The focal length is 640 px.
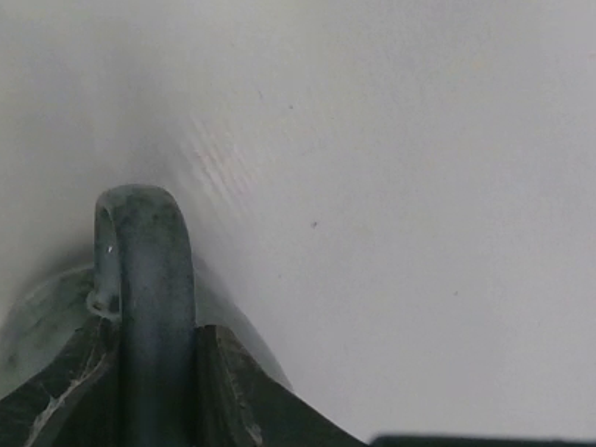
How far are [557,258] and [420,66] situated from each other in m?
0.12

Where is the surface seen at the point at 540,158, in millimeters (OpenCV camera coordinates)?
(89, -24, 261)

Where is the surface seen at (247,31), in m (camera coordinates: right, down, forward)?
(-0.016, -0.057, 0.192)

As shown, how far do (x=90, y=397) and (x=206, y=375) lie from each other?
22 millimetres

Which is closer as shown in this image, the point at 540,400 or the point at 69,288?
the point at 69,288

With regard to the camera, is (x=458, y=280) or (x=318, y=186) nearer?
(x=318, y=186)

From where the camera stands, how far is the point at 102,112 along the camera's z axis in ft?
0.60

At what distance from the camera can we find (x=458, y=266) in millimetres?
273

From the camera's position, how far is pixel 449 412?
318 mm

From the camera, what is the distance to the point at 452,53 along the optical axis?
0.22 metres

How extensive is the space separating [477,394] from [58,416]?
10.70 inches

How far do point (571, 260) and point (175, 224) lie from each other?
8.55 inches

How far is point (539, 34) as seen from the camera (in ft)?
0.77

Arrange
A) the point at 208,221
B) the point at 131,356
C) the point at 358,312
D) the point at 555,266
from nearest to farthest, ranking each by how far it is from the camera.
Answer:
the point at 131,356
the point at 208,221
the point at 358,312
the point at 555,266

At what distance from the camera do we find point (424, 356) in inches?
11.47

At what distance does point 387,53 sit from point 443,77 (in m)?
0.02

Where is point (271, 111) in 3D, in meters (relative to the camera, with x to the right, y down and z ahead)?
(-0.009, -0.036, 0.207)

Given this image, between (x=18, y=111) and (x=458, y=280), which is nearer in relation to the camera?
(x=18, y=111)

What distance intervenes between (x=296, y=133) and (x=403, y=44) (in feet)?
0.14

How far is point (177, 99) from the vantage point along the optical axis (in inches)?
7.57

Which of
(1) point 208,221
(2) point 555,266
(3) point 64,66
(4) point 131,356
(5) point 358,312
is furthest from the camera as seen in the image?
(2) point 555,266

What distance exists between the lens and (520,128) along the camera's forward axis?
25.1 centimetres

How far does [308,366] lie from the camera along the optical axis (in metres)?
0.27
